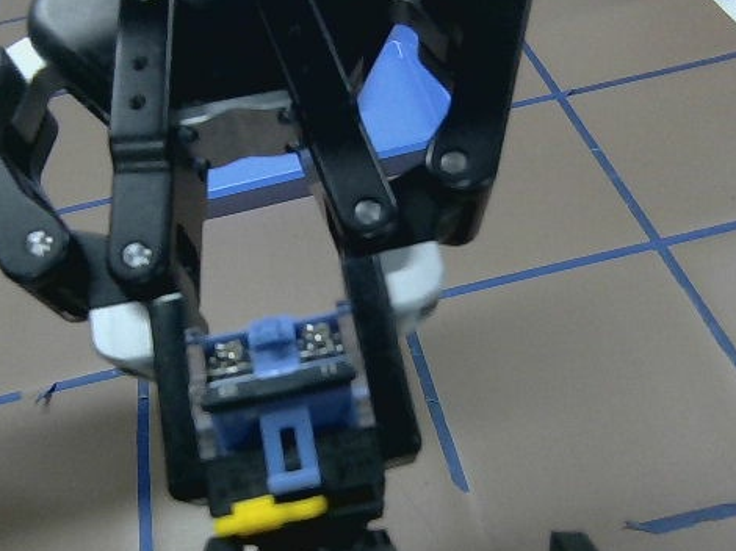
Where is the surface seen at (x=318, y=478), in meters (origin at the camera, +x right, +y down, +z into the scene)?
(-0.008, 0.034, 0.118)

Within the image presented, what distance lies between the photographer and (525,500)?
52.2 centimetres

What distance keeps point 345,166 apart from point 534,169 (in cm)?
64.2

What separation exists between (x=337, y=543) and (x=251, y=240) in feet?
2.045

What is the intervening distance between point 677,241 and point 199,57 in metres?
0.602

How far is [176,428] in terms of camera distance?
0.125 metres

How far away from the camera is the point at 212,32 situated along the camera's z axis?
154 mm

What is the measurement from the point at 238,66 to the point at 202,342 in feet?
0.196

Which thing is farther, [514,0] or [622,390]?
[622,390]

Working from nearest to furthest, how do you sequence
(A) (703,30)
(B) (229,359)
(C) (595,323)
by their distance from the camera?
1. (B) (229,359)
2. (C) (595,323)
3. (A) (703,30)

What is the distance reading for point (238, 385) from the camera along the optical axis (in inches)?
4.78

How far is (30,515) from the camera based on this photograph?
0.558 metres

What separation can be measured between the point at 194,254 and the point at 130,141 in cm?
2.7

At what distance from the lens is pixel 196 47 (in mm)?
153

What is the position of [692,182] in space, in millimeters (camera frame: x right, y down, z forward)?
(314, -90, 712)

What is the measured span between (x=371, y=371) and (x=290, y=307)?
21.45 inches

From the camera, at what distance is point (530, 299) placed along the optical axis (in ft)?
2.107

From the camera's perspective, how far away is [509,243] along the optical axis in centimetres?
68.8

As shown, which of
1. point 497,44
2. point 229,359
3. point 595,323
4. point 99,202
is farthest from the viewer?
point 99,202

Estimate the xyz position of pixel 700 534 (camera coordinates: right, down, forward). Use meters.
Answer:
(0.227, 0.177, 0.492)

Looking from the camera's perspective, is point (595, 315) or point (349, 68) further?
point (595, 315)

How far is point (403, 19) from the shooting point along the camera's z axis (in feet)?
0.549

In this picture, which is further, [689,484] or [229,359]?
[689,484]
